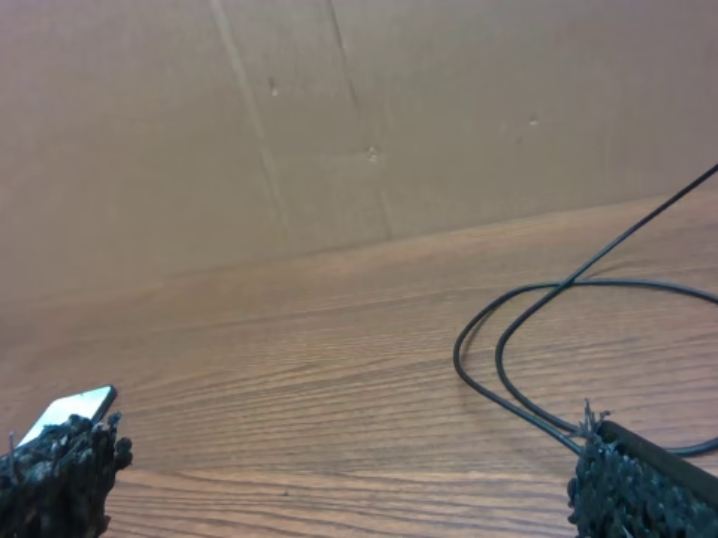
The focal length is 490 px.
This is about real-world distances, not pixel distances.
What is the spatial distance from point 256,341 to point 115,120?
38.1cm

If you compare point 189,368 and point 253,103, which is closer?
point 189,368

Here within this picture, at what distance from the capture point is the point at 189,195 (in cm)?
67.8

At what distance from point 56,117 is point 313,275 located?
1.412 ft

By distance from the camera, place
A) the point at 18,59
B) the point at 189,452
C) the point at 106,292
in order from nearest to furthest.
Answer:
the point at 189,452, the point at 18,59, the point at 106,292

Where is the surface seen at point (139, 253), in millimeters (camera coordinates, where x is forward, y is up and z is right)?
(747, 24, -342)

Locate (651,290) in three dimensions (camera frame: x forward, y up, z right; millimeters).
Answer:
(400, -18, 239)

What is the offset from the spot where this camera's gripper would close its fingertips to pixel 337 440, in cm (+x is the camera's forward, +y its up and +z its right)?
(25.9, -9.0, -1.4)

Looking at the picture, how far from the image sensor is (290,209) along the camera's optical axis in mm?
657

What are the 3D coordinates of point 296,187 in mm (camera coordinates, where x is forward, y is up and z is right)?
(639, 107, -82)

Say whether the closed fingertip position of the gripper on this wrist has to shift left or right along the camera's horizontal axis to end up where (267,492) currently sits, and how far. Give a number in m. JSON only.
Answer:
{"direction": "left", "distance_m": 0.061}

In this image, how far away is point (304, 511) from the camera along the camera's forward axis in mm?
307

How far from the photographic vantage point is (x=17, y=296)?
0.854 metres

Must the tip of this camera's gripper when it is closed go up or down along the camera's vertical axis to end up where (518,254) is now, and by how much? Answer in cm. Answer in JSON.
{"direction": "up", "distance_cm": 4.9}

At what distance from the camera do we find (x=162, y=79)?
60.8 centimetres

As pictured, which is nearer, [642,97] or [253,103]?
[642,97]

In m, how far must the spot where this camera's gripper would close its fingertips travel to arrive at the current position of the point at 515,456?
0.240

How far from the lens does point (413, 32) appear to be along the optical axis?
52.5 centimetres

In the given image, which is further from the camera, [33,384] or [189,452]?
[33,384]

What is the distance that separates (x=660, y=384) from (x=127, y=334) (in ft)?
1.912

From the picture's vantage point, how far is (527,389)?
343 mm

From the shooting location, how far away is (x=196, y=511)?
0.330 meters

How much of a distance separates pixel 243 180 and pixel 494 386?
44.0cm

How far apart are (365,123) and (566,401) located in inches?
15.37

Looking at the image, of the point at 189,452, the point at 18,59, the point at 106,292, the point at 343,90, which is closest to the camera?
the point at 189,452

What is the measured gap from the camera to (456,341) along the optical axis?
410 mm

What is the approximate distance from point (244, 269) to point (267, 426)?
0.350 metres
